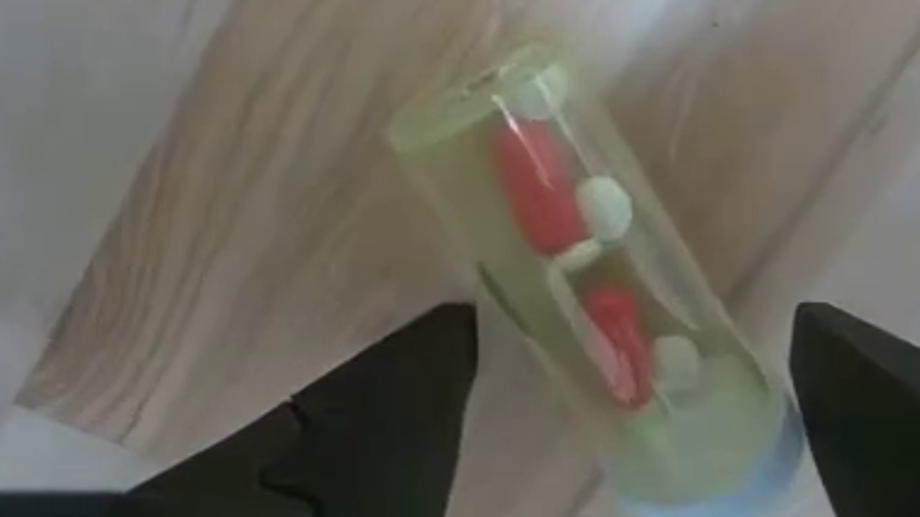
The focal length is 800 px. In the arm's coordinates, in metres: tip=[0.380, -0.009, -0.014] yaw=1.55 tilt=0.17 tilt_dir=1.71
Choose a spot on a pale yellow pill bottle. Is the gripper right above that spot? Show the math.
Pale yellow pill bottle: at (589, 315)
Spot straight below the gripper: (630, 331)
Offset right in the image ≈ -0.007 m
Offset up in the image ≈ 0.008 m
Image right, in the arm's axes = (cos(yaw), sin(yaw)) = (cos(1.55), sin(1.55)) = (0.021, 1.000)
Image up, in the arm's axes = (-sin(yaw), cos(yaw)) = (-1.000, 0.021)
Move = offset right × image right + offset up × image up = -0.007 × (0.021, 1.000) + 0.008 × (-1.000, 0.021) = (-0.008, -0.007) m
Goal = tip + move = (0.380, -0.009) + (-0.008, -0.007) = (0.372, -0.016) m
Distance to move = √((-0.008)² + (-0.007)²) = 0.011 m
Lined up (within 0.02 m)? 0.011 < 0.02, so yes
